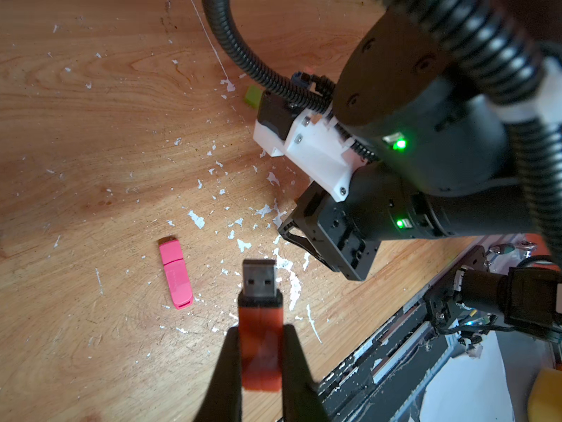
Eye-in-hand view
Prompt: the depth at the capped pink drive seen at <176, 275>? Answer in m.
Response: It's 0.218 metres away.

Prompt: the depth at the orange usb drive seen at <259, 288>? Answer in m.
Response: It's 0.083 metres away.

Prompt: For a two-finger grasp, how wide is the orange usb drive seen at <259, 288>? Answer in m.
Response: roughly 0.015 metres

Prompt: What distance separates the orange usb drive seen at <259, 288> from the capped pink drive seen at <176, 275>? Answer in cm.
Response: About 16.0 centimetres apart.

